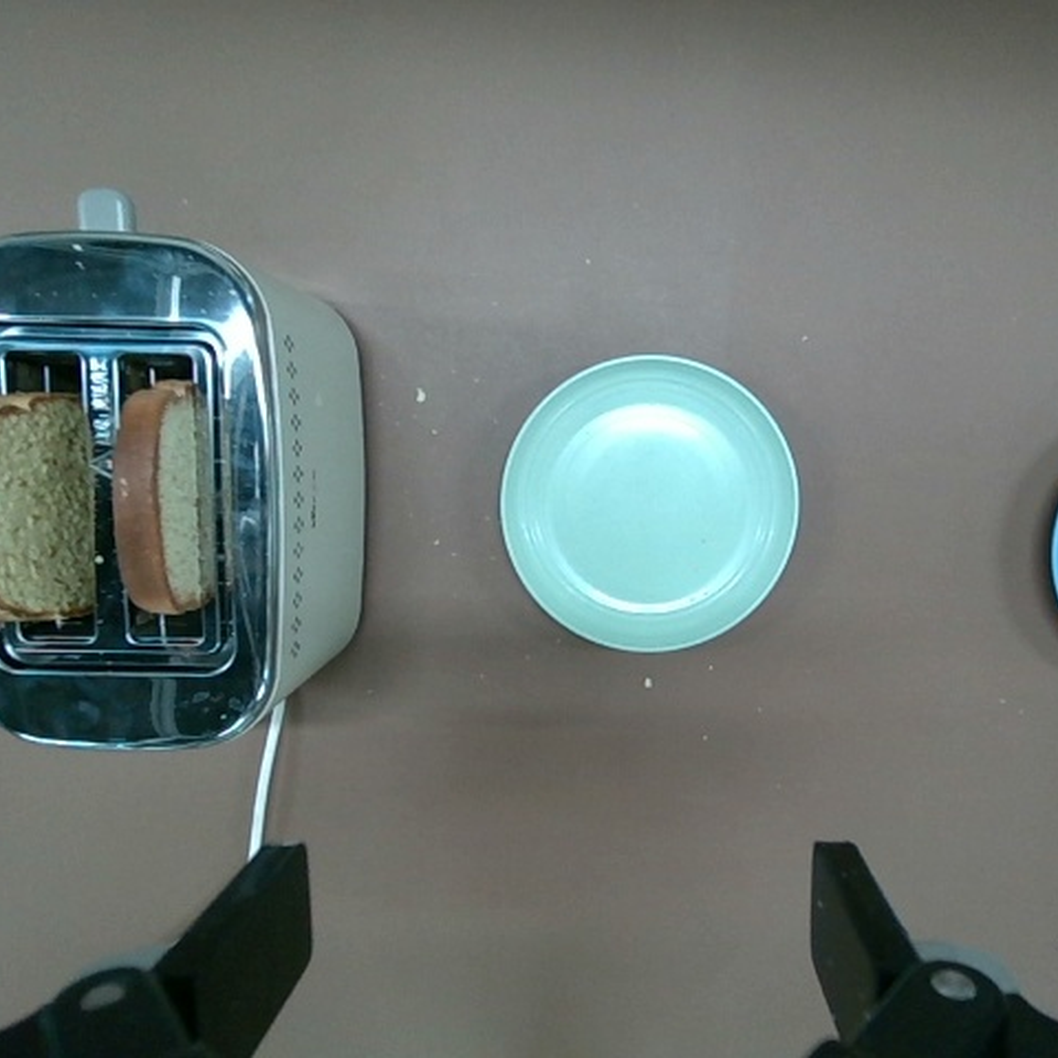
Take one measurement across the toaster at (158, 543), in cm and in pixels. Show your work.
True size ≈ 24.3 cm
Opposite edges: (143, 234), (168, 745)
Size in the image = sqrt((168 - 143)^2 + (745 - 234)^2) = 512 px
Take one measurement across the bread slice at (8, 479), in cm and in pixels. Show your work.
True size ≈ 10.1 cm
Opposite edges: (4, 395), (16, 619)
Size in the image = sqrt((16 - 4)^2 + (619 - 395)^2) = 224 px
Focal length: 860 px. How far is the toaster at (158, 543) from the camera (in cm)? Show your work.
Distance = focal length * true size / size in the image = 860 * 24.3 / 512 = 40.8 cm
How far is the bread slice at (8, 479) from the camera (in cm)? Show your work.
Distance = focal length * true size / size in the image = 860 * 10.1 / 224 = 38.8 cm
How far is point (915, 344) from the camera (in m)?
0.583
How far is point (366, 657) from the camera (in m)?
0.599
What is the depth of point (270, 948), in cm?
13.4
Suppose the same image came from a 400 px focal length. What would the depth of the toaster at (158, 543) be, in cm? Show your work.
Distance = focal length * true size / size in the image = 400 * 24.3 / 512 = 19.0 cm
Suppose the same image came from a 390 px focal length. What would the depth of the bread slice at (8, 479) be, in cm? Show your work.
Distance = focal length * true size / size in the image = 390 * 10.1 / 224 = 17.6 cm
